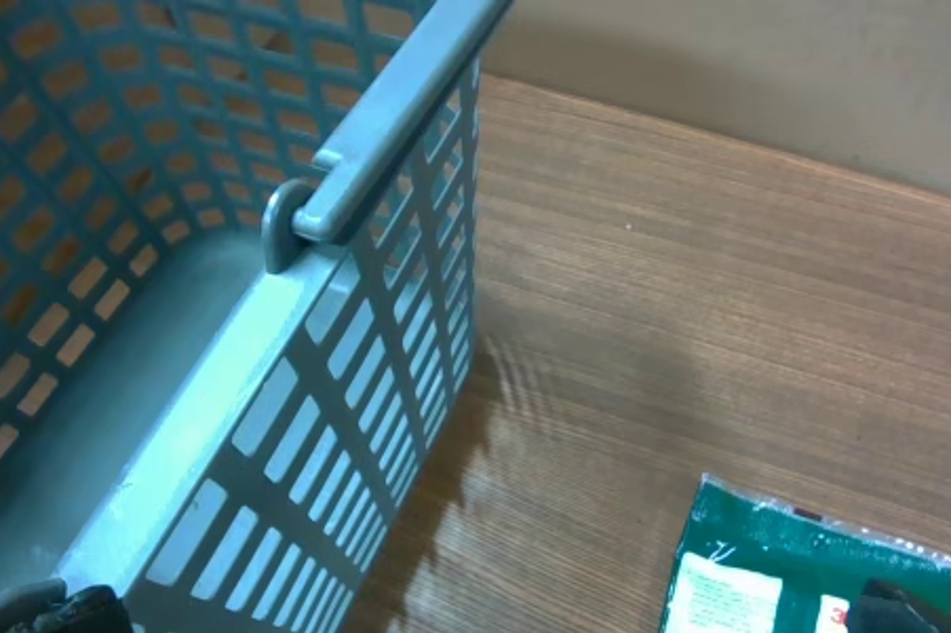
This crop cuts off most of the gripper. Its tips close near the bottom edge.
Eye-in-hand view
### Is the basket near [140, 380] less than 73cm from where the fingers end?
yep

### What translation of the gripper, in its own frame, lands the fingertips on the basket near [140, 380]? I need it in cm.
left by 21.5 / down by 11.1 / forward by 30.5

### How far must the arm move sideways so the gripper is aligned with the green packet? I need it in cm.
right by 15.3

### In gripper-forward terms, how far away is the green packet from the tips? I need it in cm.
21.3

